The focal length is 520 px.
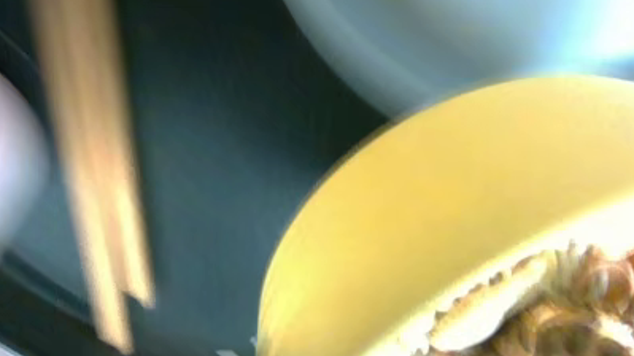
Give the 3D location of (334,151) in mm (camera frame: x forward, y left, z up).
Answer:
(168, -5, 8)

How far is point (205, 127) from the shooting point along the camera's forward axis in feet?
0.538

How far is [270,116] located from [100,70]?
0.054 m

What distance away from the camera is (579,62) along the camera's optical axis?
15.6cm

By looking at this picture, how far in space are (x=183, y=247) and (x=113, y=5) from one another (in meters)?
0.085

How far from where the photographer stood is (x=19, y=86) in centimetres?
15.6

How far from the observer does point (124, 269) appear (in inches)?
7.41

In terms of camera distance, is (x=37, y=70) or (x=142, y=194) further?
(x=142, y=194)

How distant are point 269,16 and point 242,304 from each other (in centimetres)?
10.8

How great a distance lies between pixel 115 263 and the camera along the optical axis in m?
0.187

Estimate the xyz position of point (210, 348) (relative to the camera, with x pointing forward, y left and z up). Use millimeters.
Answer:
(208, 45, -71)

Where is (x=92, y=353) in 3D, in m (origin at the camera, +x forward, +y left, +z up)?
(0.209, 0.097, -0.076)

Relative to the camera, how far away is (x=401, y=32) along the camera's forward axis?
0.152 m

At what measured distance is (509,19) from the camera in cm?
15.0

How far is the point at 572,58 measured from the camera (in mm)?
156

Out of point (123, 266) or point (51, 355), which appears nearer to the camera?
point (123, 266)

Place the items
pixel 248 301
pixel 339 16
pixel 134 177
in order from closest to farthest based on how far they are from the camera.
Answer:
1. pixel 339 16
2. pixel 134 177
3. pixel 248 301

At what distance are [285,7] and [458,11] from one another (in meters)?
0.047

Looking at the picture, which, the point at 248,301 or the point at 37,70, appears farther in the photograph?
the point at 248,301

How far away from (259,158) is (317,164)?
1.9 cm

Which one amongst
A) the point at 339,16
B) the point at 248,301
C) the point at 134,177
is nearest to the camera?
the point at 339,16

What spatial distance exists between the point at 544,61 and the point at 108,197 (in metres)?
0.143

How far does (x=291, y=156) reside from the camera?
0.555ft
